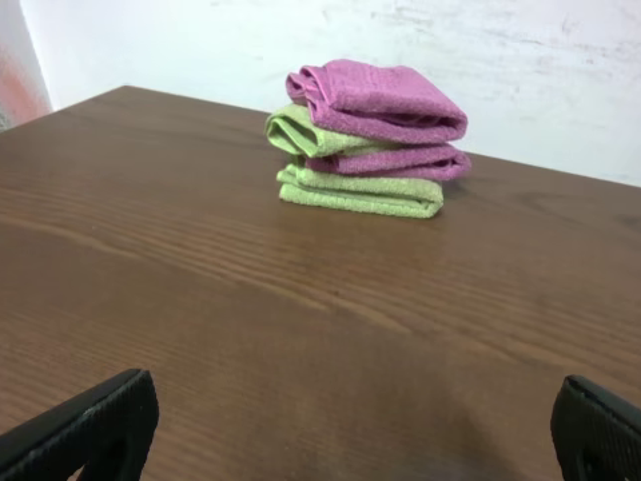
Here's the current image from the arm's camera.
Give the two-axis move, ignoring depth, that centers the gripper on the purple cloth at (373,102). Answer in millimetres. Reply in plain English.
18mm right and 16mm up to line up with the purple cloth at (373,102).
Guess how far the purple cloth at (373,102) is from the lens. Answer in millimetres. Tell me briefly.
368mm from the camera.
Please say if the light-green cloth at (406,198) is on the left or right of the tool. Tell me briefly.
The light-green cloth at (406,198)? right.
Along the approach direction, how far is the light-green cloth at (406,198) past the fingertips, in millimetres? Tell me briefly.
Around 331mm forward.
